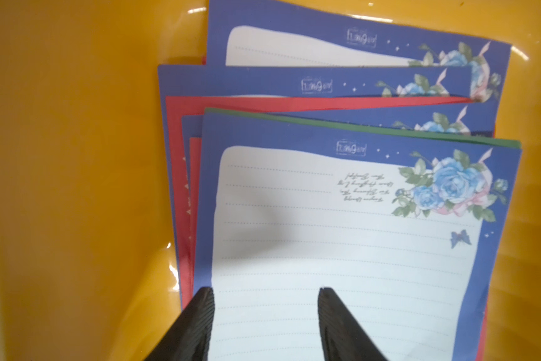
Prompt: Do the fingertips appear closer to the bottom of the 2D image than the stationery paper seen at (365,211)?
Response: yes

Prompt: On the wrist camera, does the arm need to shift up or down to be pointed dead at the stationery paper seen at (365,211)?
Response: up

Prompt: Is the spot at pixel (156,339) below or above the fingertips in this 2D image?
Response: below

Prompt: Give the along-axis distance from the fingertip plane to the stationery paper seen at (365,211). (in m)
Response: 0.038

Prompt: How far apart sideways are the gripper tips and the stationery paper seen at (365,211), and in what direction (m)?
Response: 0.060 to the right

